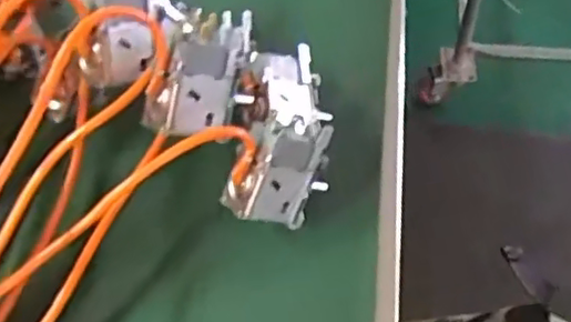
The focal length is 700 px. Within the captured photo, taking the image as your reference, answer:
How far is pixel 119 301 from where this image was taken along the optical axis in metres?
0.346

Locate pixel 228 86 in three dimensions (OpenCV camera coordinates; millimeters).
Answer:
(-27, -36, 336)

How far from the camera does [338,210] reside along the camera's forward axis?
37.4 cm

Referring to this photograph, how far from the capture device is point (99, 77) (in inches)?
13.42

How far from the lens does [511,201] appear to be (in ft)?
4.431

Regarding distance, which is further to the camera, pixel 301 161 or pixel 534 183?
pixel 534 183

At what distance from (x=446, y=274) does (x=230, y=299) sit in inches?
42.02

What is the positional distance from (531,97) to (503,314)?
37.70 inches

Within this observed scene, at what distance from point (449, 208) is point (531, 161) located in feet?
0.588

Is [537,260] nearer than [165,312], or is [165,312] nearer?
[165,312]

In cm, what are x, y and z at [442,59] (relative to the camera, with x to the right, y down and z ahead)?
(29.6, -19.1, 130.7)

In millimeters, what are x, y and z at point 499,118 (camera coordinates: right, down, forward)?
(413, -83, 1344)

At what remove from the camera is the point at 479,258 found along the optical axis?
4.400 ft

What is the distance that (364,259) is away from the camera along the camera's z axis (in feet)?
1.222

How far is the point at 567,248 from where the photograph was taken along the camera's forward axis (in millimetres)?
1329

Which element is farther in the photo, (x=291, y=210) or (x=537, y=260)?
(x=537, y=260)

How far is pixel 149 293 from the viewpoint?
347 mm

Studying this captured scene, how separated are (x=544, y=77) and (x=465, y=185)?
25.6 centimetres

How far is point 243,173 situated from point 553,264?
113.8cm

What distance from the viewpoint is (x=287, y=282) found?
0.363 metres

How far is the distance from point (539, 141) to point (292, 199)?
1.099 metres
